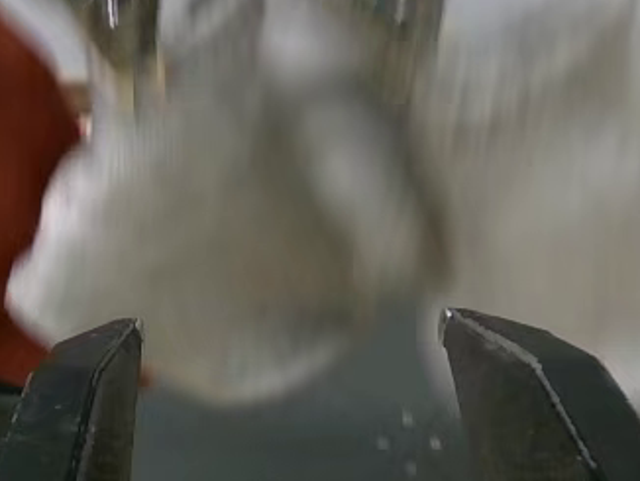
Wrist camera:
Checking: how far is the surface at (527, 446) from my camera right now? Answer: 81 millimetres
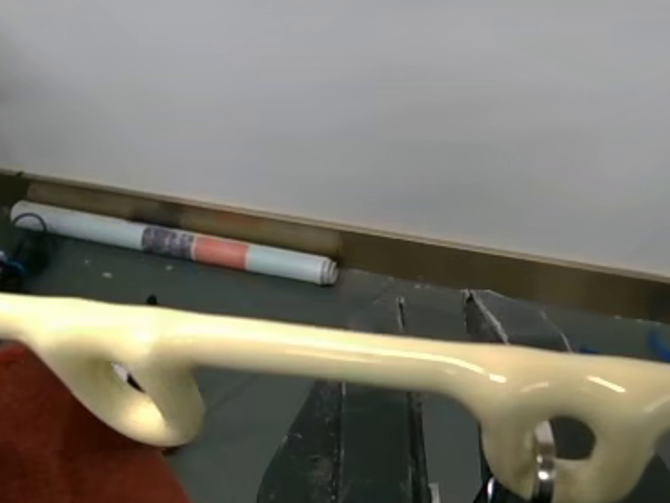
Checking: how far is the surface at (90, 232) from my camera right now? Answer: 1170 millimetres
